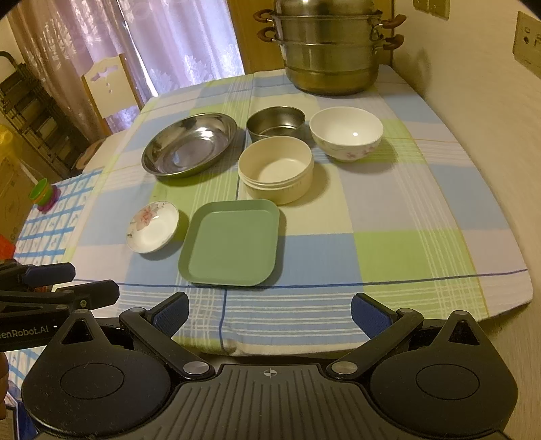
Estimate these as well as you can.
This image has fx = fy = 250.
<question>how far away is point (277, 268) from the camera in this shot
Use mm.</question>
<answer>332 millimetres</answer>
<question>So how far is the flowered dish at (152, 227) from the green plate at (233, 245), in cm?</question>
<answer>16.2 centimetres</answer>
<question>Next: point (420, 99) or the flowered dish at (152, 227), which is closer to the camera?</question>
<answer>The flowered dish at (152, 227)</answer>
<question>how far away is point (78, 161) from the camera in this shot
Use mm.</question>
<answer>1734 millimetres</answer>
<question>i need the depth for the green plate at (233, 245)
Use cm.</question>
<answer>36.2 centimetres</answer>
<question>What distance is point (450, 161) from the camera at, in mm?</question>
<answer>385 millimetres</answer>
